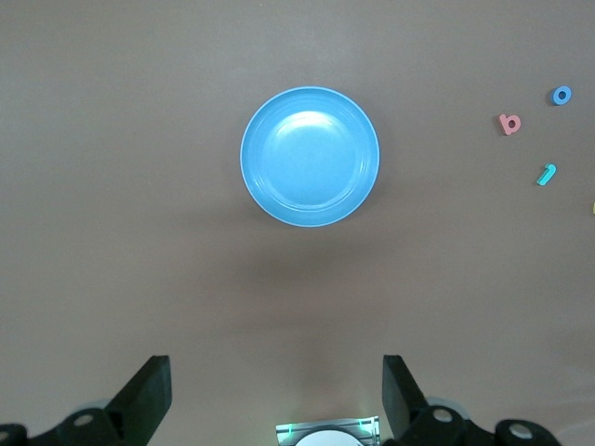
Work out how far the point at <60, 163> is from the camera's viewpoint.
20.9 inches
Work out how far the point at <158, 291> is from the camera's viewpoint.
23.2 inches
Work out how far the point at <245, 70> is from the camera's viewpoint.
19.6 inches
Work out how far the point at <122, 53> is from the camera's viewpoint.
19.2 inches
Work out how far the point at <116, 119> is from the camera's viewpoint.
20.2 inches
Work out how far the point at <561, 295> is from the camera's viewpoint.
23.6 inches
